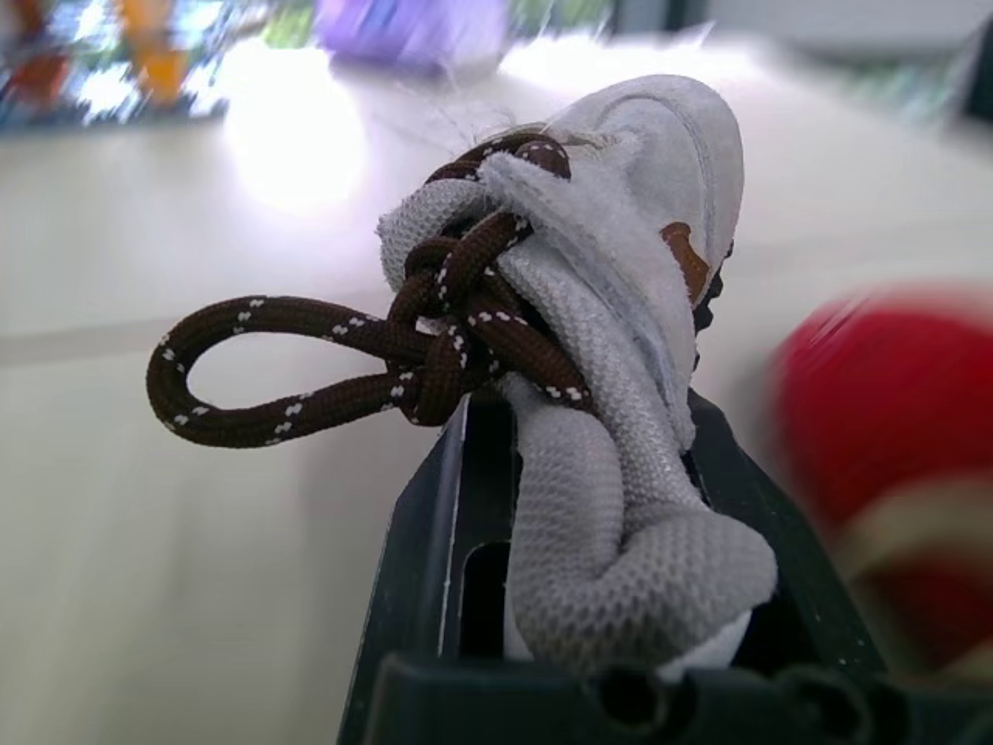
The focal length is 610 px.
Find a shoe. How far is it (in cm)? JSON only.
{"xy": [556, 256], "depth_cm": 7.2}
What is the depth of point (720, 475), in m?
0.067
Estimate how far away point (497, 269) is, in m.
0.073
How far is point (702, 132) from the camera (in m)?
0.116
